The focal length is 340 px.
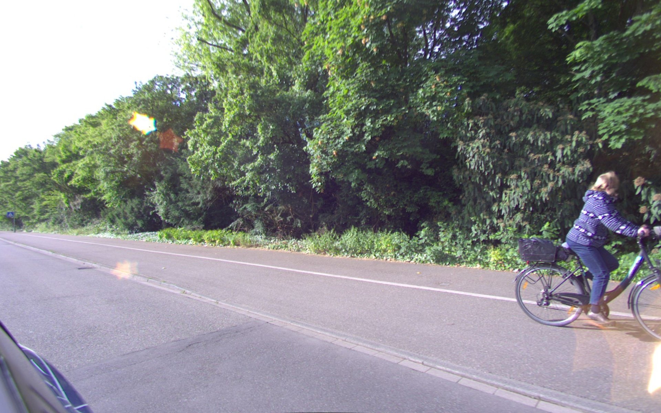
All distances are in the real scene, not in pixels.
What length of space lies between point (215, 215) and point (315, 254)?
11.3 metres

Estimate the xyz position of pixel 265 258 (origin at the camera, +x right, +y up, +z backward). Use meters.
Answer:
(-1.99, -1.73, -11.44)

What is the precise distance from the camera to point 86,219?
32.2 m

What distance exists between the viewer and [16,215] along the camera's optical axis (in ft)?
190

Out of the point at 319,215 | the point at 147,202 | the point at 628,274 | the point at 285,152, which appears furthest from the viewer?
the point at 147,202

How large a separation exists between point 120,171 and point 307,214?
17.6m

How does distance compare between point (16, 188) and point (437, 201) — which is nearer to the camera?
point (437, 201)

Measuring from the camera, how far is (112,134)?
80.7 feet

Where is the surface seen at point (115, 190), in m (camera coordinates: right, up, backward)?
(-15.55, 1.06, -25.45)

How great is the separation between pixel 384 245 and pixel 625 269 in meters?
6.46

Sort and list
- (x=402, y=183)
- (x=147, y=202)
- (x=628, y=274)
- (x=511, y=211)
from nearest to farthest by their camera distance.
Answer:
(x=628, y=274)
(x=511, y=211)
(x=402, y=183)
(x=147, y=202)

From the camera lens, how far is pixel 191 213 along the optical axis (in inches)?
689

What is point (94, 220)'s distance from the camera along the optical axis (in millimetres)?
32467

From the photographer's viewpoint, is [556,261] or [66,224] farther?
[66,224]

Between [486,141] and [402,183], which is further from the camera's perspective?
[402,183]

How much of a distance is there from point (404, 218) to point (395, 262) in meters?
2.06

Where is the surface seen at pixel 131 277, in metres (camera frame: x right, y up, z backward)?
(-5.43, -1.96, -9.63)

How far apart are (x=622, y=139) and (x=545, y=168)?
1370mm

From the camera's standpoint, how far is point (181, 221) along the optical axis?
63.2ft

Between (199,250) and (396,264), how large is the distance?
10074 mm

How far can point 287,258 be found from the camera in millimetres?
10982

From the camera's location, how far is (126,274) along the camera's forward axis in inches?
405

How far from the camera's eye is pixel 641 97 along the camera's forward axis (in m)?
6.41
